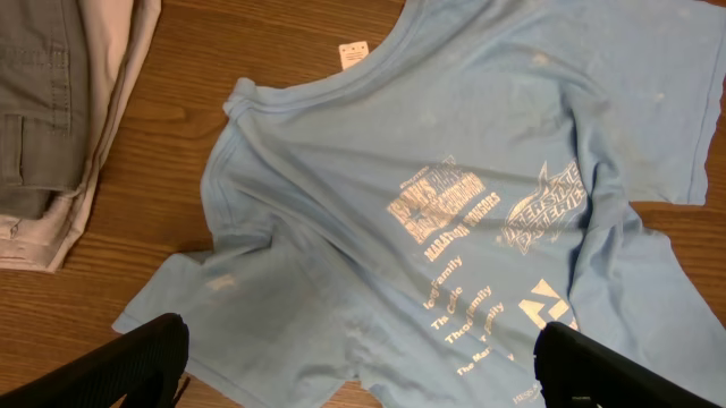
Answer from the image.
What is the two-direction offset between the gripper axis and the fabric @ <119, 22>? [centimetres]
The in-plane displacement from the gripper axis to the fabric @ <119, 22> amounts to 18.8 cm to the left and 7.5 cm up.
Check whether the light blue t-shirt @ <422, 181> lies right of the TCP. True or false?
True
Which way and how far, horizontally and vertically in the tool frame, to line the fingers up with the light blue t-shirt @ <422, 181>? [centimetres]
It's 5.4 cm to the right and 6.0 cm down.
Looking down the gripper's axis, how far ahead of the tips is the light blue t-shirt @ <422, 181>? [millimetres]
Something like 248 mm.
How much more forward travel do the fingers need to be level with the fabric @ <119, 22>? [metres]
Roughly 0.242 m ahead of the tips.
